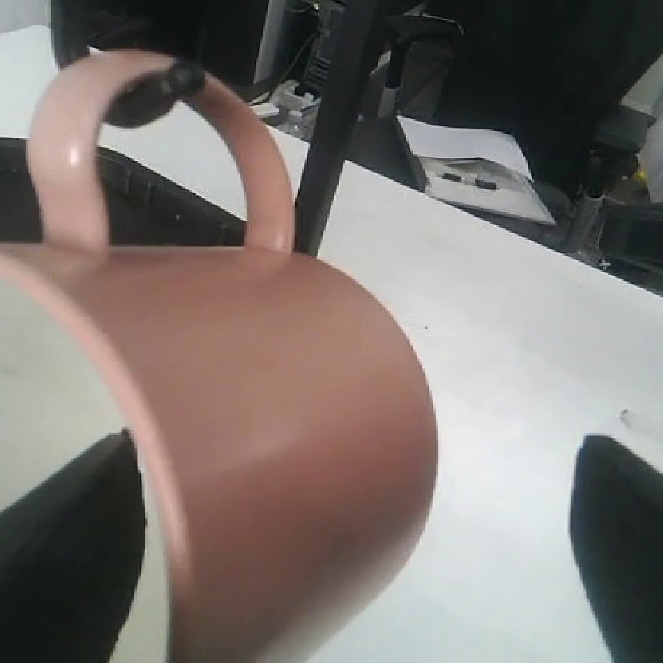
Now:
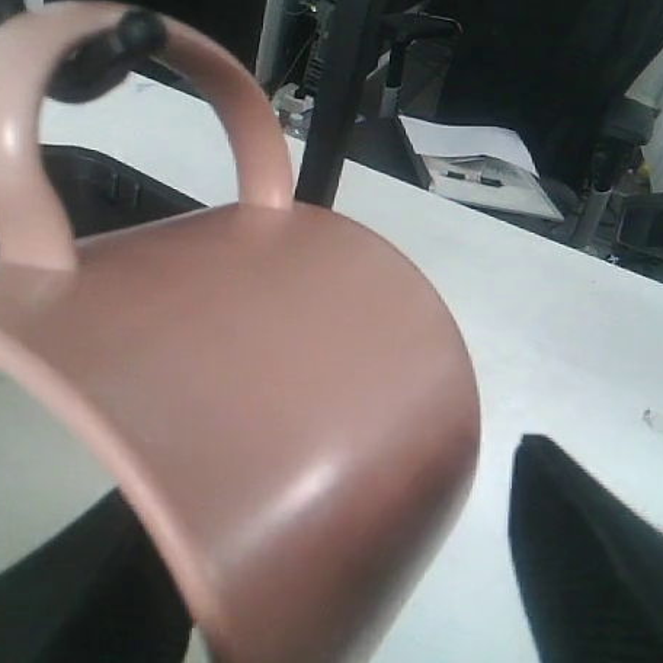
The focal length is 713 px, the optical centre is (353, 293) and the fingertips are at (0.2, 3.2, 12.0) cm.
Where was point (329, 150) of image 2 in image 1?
[329, 153]
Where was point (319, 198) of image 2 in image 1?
[318, 202]
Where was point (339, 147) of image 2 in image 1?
[339, 150]
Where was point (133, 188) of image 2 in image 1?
[145, 185]
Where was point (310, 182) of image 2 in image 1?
[310, 182]
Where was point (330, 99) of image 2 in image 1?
[333, 104]
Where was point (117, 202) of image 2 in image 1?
[130, 198]
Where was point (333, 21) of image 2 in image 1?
[337, 25]
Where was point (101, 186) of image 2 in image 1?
[115, 183]
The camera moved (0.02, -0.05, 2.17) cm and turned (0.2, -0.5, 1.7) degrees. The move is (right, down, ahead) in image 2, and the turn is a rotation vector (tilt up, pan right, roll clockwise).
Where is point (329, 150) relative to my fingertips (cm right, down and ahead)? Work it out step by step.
Same point in image 1: (329, 153)
Lens distortion: small
Without the rotation = (329, 153) rotated by (-0.2, 0.5, -1.7) degrees = (331, 156)
Disparity in y = 156 - 150 = 6 px, too small to triangulate
Depth by eye ≈ 22.0 cm
Right of the camera = (x - centre x) × depth / focal length = (329 - 353) × 22.0 / 713 = -0.7 cm
Down from the camera = (y - centre y) × depth / focal length = (150 - 293) × 22.0 / 713 = -4.4 cm
Offset = (right, down, depth) - fingertips = (-0.7, -4.4, 22.0) - (0.2, 3.2, 12.0) = (-0.9, -7.6, 10.0) cm
Between the fingers? no
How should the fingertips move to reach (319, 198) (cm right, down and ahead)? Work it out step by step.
Same point in image 1: (318, 202)
Lens distortion: small
Without the rotation = (318, 202) rotated by (-0.2, 0.5, -1.7) degrees = (322, 206)
Disparity in y = 206 - 198 = 8 px, too small to triangulate
Depth by eye ≈ 23.0 cm
Right of the camera = (x - centre x) × depth / focal length = (319 - 353) × 23.0 / 713 = -1.1 cm
Down from the camera = (y - centre y) × depth / focal length = (198 - 293) × 23.0 / 713 = -3.1 cm
Offset = (right, down, depth) - fingertips = (-1.1, -3.1, 23.0) - (0.2, 3.2, 12.0) = (-1.3, -6.3, 11.0) cm
Between the fingers? no
